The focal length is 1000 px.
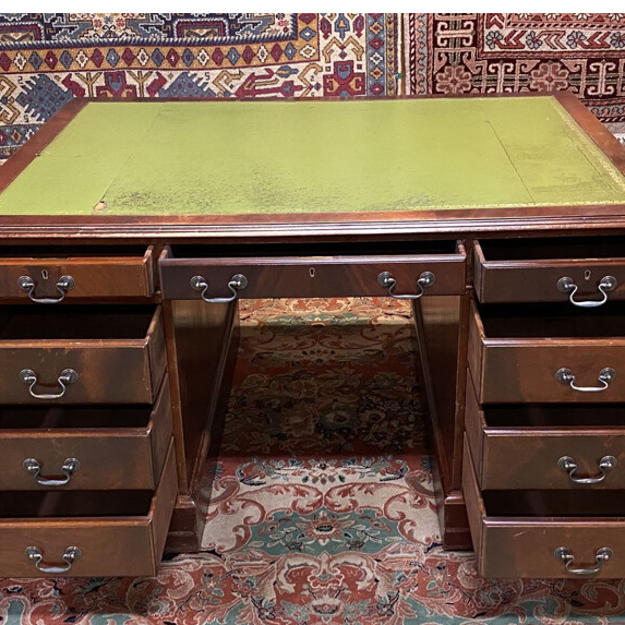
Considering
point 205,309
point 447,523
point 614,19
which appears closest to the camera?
point 447,523

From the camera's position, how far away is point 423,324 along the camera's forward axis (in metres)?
2.60

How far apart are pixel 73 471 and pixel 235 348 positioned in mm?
1151

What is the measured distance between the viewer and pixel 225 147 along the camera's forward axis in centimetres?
215

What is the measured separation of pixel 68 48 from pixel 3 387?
6.14ft

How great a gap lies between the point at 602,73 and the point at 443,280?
6.00 ft

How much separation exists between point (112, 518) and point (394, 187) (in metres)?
0.79

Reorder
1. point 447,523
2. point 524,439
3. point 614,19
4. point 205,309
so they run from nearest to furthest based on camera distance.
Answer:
point 524,439 < point 447,523 < point 205,309 < point 614,19

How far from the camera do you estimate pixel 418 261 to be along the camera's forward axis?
1697 mm

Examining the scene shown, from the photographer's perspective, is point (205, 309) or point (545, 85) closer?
point (205, 309)

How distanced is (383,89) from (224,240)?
1.72 meters

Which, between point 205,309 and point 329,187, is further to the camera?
point 205,309

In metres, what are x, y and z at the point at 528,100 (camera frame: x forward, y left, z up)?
(2.44, -0.53, 0.52)

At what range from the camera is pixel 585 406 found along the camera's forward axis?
6.20 feet

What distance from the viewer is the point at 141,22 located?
321cm

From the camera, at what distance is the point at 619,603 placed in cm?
182

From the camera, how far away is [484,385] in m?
1.64

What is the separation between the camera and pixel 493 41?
126 inches

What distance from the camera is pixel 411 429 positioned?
7.89 feet

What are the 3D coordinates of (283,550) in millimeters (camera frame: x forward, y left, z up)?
(1991, 59, -477)

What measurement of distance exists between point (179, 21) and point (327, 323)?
1.09 metres

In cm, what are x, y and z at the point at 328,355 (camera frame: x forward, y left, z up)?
(279, -5, -12)

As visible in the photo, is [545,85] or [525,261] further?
[545,85]
